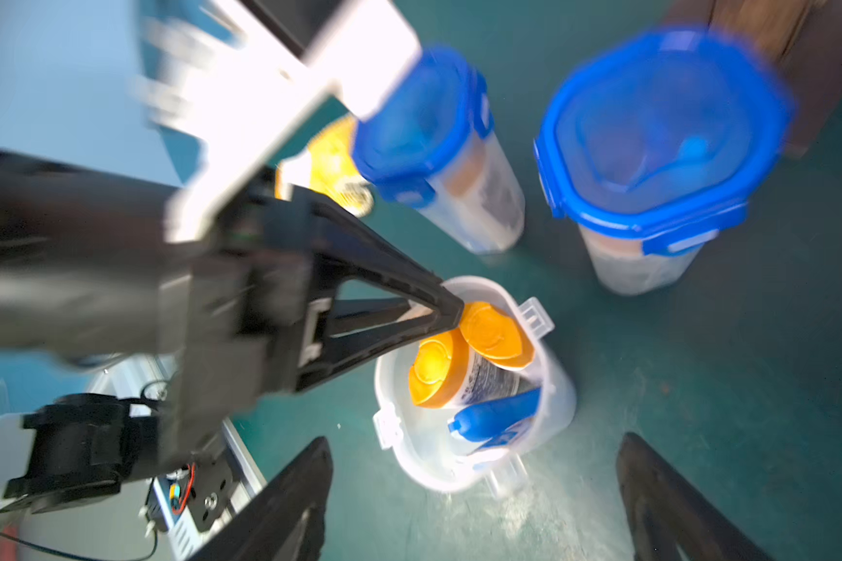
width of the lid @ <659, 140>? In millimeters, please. around 91 millimeters
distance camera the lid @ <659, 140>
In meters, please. around 0.140 meters
